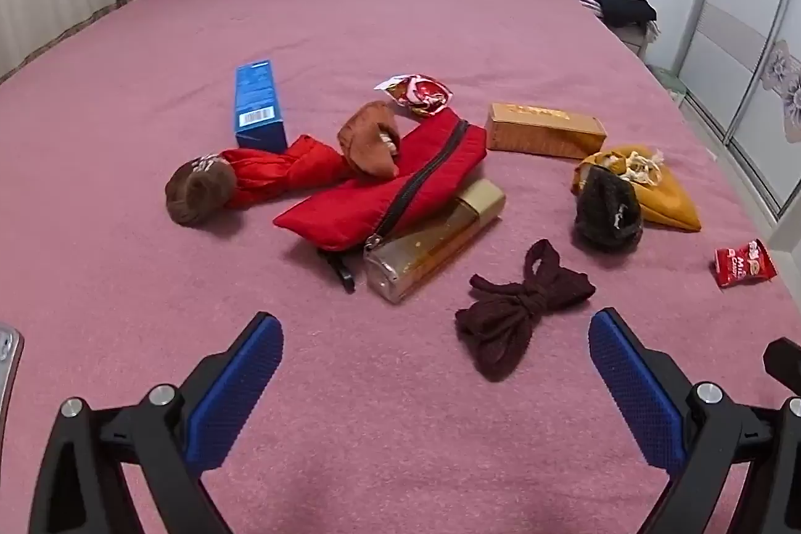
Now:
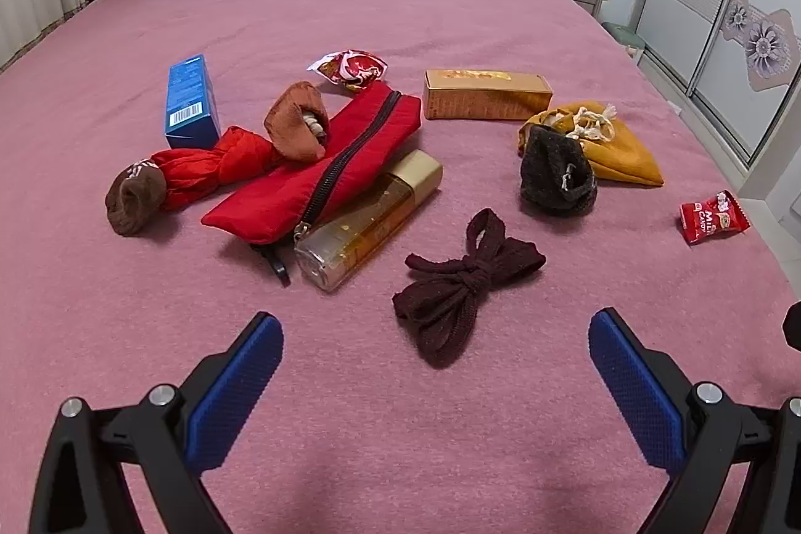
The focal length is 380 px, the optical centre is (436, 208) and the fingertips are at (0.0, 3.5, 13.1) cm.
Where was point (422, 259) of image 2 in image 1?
[484, 280]
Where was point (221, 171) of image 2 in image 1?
[291, 176]
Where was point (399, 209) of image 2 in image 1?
[465, 232]
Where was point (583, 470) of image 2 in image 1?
[614, 484]
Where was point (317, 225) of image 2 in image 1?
[388, 239]
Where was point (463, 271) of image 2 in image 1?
[523, 294]
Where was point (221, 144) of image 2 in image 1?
[292, 150]
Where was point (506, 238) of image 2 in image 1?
[560, 267]
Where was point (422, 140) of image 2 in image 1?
[484, 169]
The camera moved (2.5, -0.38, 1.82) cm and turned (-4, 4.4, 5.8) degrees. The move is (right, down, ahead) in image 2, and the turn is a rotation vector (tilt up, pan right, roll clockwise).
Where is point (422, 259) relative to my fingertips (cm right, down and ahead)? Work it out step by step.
Match in image 1: (484, 280)
Lens distortion: small
Corrected for the turn = (484, 280) rotated by (4, -4.4, -5.8) degrees = (460, 249)
Parallax in x = 460 - 422 = 38 px
Pixels from centre = 460 - 436 = 24 px
Depth = (focal length · move right - pixels from centre · move ahead) / parallax = (380 · 2.5 - 24 · 1.82) / 38 = (950 - 43.68) / 38 = 906.32 / 38 = 23.9 cm
Right of the camera = (x - centre x) · depth / focal length = (422 - 436) · 23.9 / 380 = -0.9 cm
Down from the camera = (y - centre y) · depth / focal length = (259 - 208) · 23.9 / 380 = 3.2 cm
From the fingertips = (right, down, depth) - fingertips = (-0.9, 3.2, 23.9) - (0.0, 3.5, 13.1) = (-0.9, -0.3, 10.8) cm
Is that point where the fingertips would close? no
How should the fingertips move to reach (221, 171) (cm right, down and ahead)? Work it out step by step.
Match in image 1: (291, 176)
Lens distortion: too large to triangulate
Estimated depth ≈ 26.2 cm
Right of the camera ≈ -16.8 cm
Down from the camera ≈ -2.9 cm
From the fingertips = (right, down, depth) - fingertips = (-16.8, -2.9, 26.2) - (0.0, 3.5, 13.1) = (-16.8, -6.4, 13.1) cm
Is that point where the fingertips would close? no
